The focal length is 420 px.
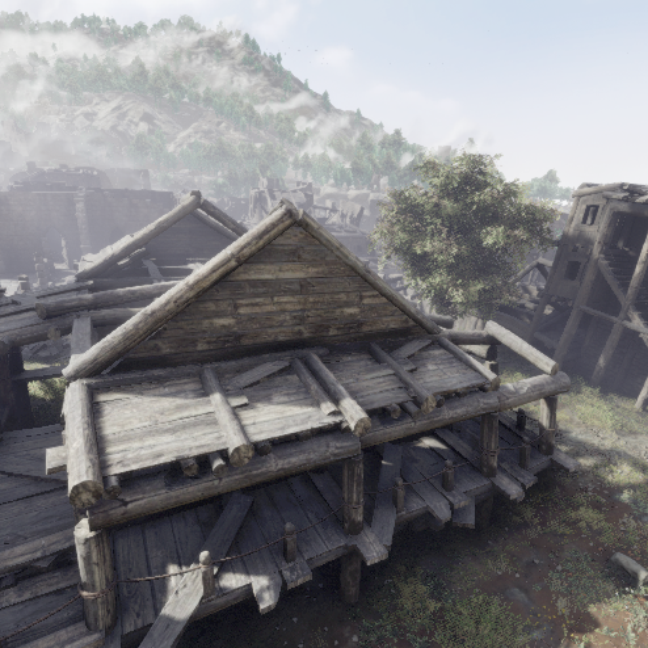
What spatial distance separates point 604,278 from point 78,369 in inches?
931

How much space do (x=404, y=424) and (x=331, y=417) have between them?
175 cm

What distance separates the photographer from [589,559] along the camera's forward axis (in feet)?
30.1

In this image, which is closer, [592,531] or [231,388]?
[231,388]

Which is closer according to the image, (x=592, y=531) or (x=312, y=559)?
(x=312, y=559)

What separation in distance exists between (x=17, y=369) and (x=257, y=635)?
1254 centimetres

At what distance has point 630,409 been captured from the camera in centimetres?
1745

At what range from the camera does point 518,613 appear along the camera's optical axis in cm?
815

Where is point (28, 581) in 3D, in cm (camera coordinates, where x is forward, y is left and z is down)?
(739, 520, 457)

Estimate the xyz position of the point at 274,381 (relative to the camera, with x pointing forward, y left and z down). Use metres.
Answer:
(8.68, 0.99, 1.21)

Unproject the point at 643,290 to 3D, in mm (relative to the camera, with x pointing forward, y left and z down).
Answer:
(20331, -16092, -1641)

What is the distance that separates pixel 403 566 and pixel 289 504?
10.4ft

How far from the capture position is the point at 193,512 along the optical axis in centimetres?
887

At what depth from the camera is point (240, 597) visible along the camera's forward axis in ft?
23.6

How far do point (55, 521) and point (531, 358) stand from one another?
12.0 metres

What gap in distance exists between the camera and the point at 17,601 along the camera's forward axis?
276 inches

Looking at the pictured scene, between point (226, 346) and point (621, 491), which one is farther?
point (621, 491)

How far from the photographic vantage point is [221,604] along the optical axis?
7.03 metres

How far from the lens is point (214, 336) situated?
8.81 m

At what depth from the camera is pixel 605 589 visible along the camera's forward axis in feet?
27.3

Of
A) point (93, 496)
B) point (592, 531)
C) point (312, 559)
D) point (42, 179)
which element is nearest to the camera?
point (93, 496)

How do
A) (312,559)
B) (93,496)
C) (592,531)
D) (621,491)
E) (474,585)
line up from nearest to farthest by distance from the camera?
(93,496)
(312,559)
(474,585)
(592,531)
(621,491)

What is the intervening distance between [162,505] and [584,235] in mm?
23142
